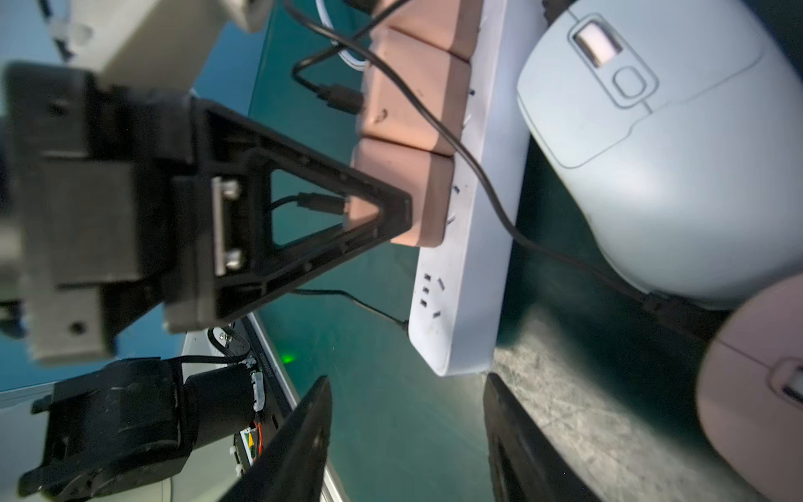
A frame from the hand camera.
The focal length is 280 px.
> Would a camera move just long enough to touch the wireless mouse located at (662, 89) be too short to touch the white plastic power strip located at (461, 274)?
yes
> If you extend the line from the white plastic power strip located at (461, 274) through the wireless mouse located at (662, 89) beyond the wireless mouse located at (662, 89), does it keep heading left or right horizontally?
right
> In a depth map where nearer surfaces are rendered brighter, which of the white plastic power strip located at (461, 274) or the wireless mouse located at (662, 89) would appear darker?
the white plastic power strip
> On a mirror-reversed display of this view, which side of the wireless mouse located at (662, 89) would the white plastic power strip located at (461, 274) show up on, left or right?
right
